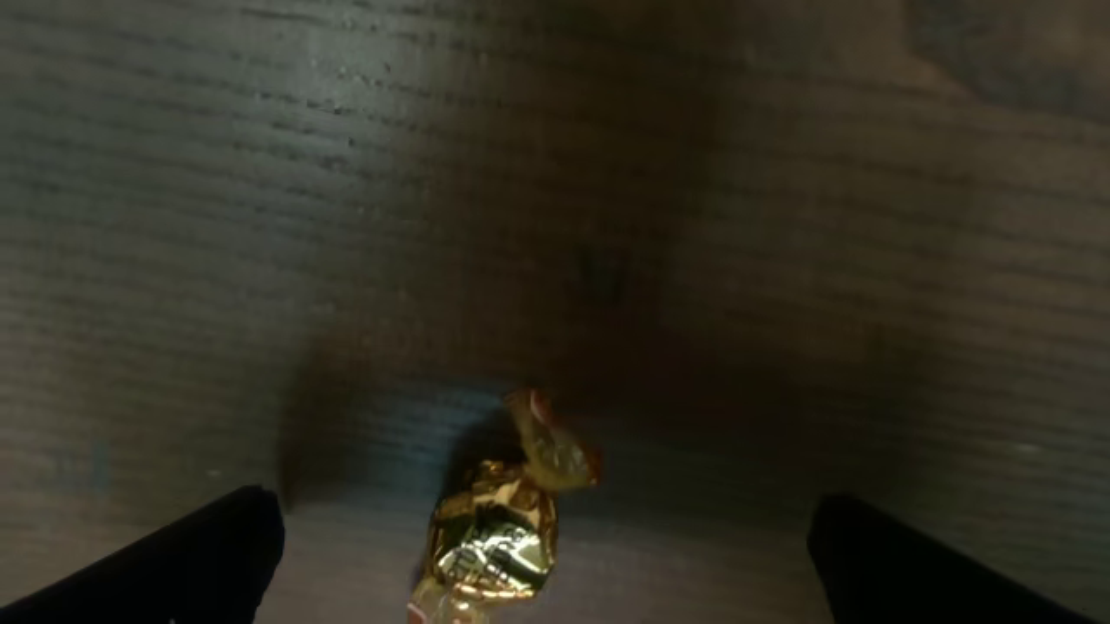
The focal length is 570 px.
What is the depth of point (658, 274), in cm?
8.9
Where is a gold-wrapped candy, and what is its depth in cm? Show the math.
Location: (495, 520)
Edge pixels: (452, 495), (556, 548)
Size in pixels = sqrt((556 - 452)**2 + (548 - 495)**2) = 117 px
Actual size ~ 1.9 cm
Depth = focal length * actual size / size in pixels = 570 * 1.9 / 117 = 9.3 cm
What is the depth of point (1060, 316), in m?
0.09
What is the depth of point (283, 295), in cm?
9.0
